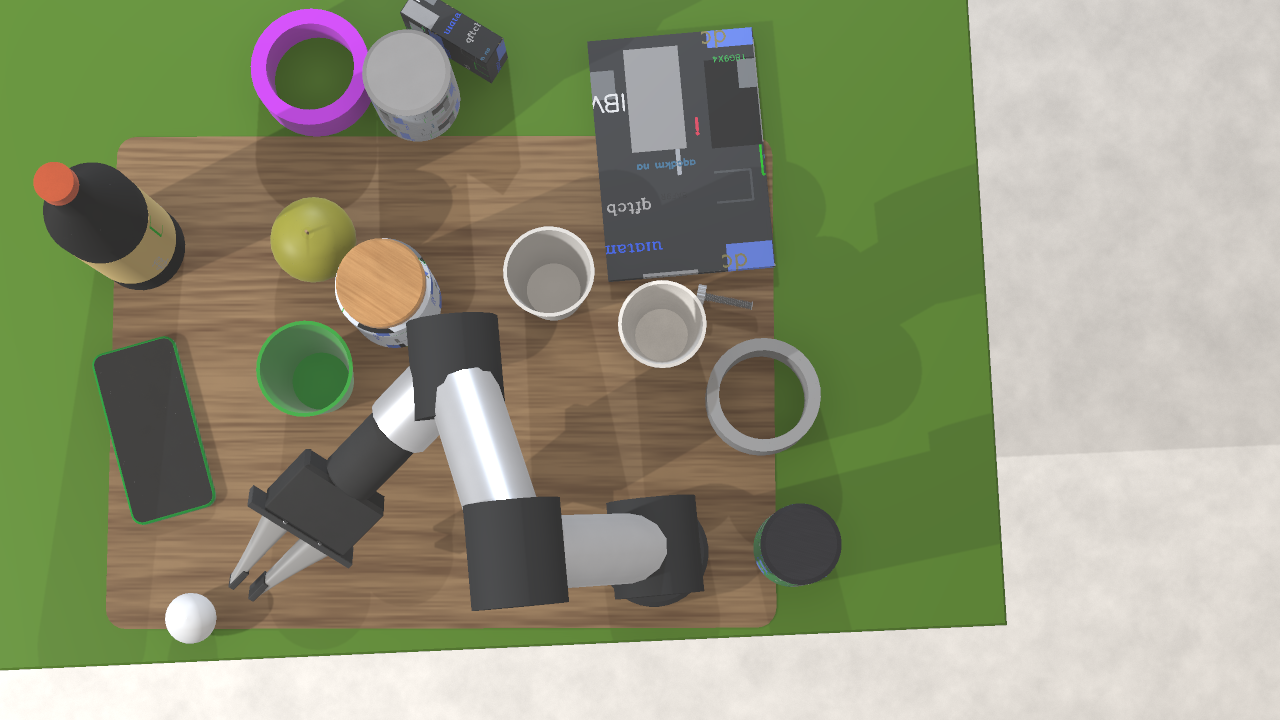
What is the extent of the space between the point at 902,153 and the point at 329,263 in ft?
1.672

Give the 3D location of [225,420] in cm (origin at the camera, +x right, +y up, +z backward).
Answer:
(-36.0, -5.3, -196.8)

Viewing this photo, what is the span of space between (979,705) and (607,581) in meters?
1.140

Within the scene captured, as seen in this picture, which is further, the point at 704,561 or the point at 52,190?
the point at 704,561

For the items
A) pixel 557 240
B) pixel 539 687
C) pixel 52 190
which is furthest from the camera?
pixel 539 687

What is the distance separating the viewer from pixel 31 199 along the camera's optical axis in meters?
1.991

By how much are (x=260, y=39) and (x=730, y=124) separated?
1.358 feet

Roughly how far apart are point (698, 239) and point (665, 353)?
10.4cm

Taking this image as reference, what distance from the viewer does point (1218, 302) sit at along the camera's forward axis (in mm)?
2791

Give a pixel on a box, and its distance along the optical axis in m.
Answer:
(457, 36), 1.936 m

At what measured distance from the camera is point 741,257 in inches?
77.71

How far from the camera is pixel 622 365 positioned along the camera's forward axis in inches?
77.70

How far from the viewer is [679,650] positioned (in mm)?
2743

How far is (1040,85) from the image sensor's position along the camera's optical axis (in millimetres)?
2822

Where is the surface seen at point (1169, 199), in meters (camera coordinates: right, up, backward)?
(0.655, 0.199, -2.805)

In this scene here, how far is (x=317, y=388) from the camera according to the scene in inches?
77.45

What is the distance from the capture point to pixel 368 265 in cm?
185.6

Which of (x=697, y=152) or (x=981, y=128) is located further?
(x=981, y=128)
